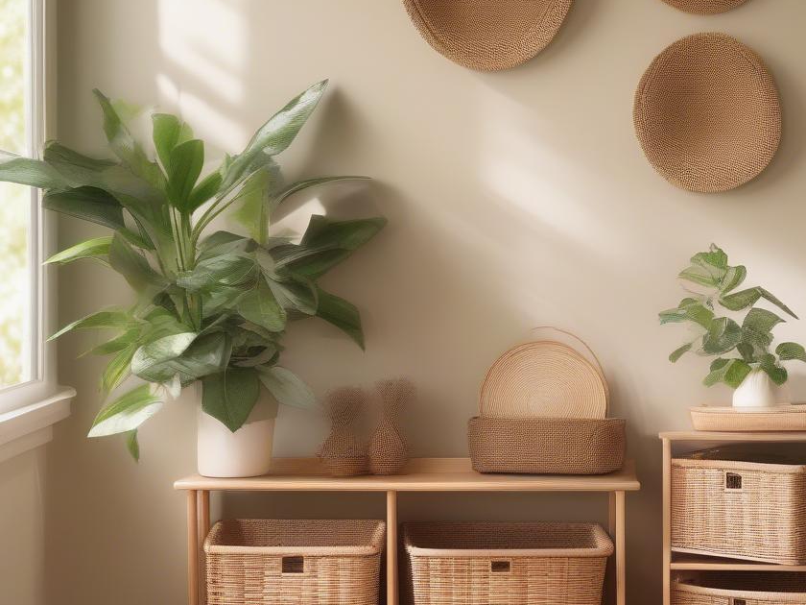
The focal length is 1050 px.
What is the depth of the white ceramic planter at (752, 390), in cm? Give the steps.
Edge pixels: (732, 394), (777, 394)
Real span ≈ 12.3 cm
Apparent span = 777 - 732 = 45 px
Depth = focal length × real span / apparent span = 1050 × 12.3 / 45 = 287.0 cm
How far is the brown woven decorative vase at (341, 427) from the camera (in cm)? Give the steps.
Edge pixels: (341, 388), (343, 477)
Real span ≈ 24.0 cm
Apparent span = √((343 - 341)² + (477 - 388)²) = 89 px
Depth = focal length × real span / apparent span = 1050 × 24.0 / 89 = 283.1 cm
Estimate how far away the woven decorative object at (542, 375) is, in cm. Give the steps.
Edge pixels: (480, 384), (608, 387)
Real span ≈ 36.9 cm
Apparent span = √((608 - 480)² + (387 - 384)²) = 128 px
Depth = focal length × real span / apparent span = 1050 × 36.9 / 128 = 302.7 cm
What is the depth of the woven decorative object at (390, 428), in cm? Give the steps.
Edge pixels: (393, 380), (387, 476)
Real span ≈ 26.1 cm
Apparent span = √((393 - 387)² + (476 - 380)²) = 96 px
Depth = focal length × real span / apparent span = 1050 × 26.1 / 96 = 285.5 cm
